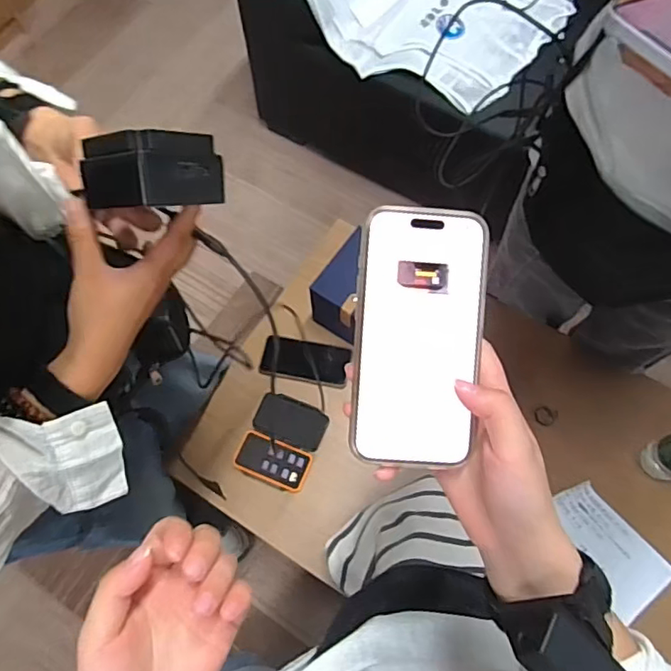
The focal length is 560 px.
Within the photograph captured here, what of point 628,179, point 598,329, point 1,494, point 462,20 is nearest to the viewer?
point 1,494

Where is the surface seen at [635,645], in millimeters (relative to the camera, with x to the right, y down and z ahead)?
(181, 188, 332)

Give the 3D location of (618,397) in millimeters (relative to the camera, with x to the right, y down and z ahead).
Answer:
(476, 108, 949)

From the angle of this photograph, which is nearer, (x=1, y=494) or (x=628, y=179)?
(x=1, y=494)

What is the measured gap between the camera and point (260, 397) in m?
0.983

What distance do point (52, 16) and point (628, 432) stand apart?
2386 millimetres

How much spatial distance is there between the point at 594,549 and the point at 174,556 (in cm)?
80.1

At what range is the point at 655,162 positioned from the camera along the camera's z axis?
547 millimetres

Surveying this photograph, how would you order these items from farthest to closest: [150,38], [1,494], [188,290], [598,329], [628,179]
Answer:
1. [150,38]
2. [188,290]
3. [598,329]
4. [628,179]
5. [1,494]

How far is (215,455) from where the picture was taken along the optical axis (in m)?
0.941

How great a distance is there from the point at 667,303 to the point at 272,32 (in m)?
1.233

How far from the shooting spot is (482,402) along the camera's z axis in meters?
0.302

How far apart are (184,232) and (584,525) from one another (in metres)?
0.771

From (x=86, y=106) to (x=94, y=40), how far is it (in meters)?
0.271

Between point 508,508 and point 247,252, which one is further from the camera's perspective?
point 247,252

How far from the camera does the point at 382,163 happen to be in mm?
1626

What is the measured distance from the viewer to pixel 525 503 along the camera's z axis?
11.58 inches

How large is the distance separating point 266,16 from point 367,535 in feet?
4.286

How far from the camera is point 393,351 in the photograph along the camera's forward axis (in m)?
0.324

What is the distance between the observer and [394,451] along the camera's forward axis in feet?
1.054

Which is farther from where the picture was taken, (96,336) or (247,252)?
(247,252)

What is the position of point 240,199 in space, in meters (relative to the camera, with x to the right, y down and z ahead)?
(-0.295, -0.413, 1.727)

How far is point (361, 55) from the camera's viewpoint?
1.372 metres
